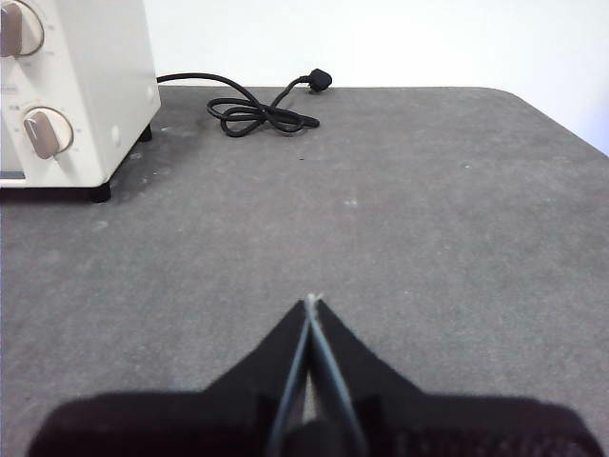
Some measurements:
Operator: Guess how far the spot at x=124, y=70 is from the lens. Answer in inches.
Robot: 16.2 in
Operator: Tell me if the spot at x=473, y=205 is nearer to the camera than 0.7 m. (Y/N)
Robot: Y
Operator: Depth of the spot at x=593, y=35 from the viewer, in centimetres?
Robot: 70.0 cm
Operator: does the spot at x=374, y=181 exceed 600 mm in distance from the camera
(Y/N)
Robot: N
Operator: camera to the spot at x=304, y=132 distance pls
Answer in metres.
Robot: 0.569 m
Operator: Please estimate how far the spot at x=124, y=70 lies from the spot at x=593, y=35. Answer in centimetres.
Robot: 72.0 cm
